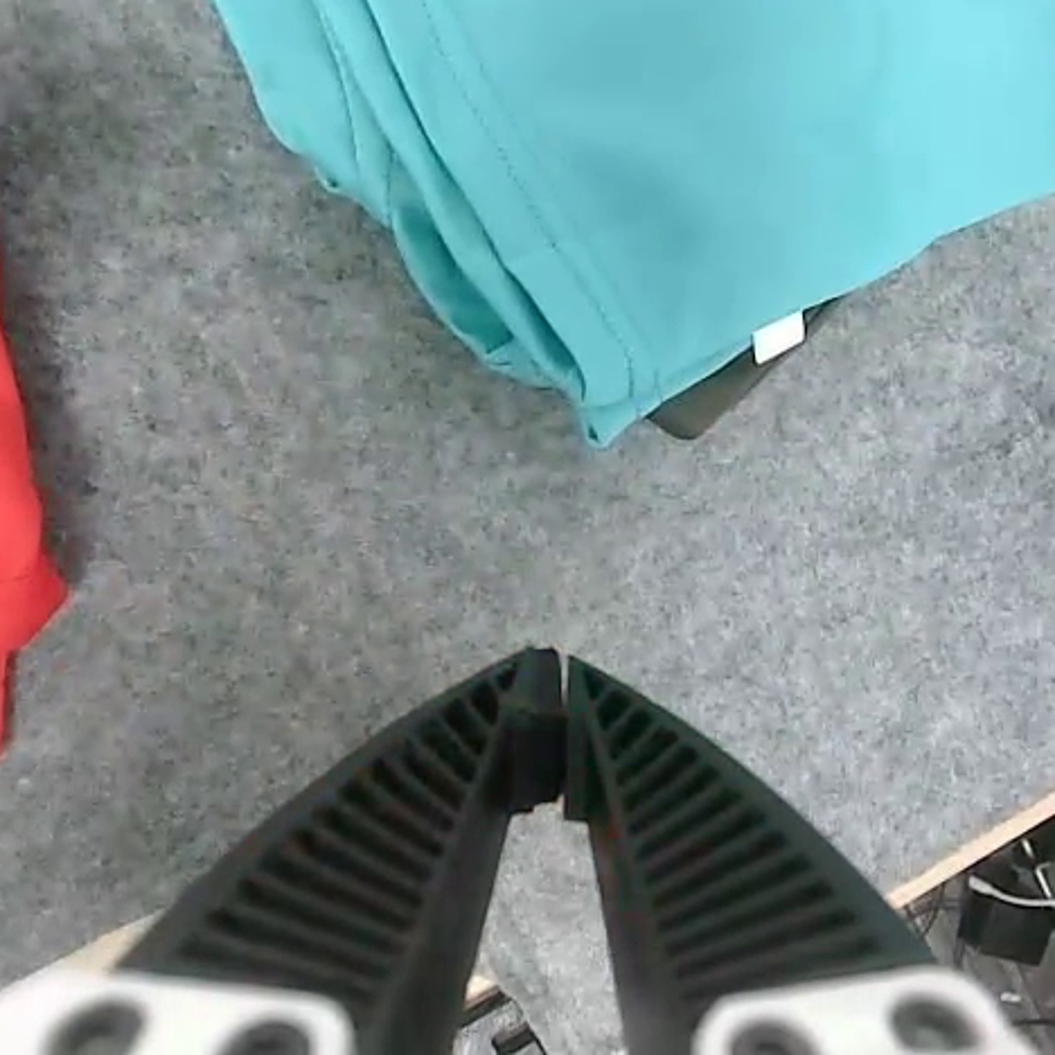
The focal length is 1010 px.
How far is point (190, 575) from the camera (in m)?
0.244
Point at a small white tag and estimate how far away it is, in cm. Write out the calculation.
Location: (778, 334)
Endpoints: (752, 351), (804, 322)
Size in the image = √((804 - 752)² + (351 - 322)²) = 60 px
Real size ≈ 1.5 cm
Distance = focal length × real size / size in the image = 1010 × 1.5 / 60 = 25.2 cm
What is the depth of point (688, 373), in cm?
22.3
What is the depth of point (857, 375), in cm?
28.0
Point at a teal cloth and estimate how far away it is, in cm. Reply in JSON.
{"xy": [618, 170], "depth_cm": 22.1}
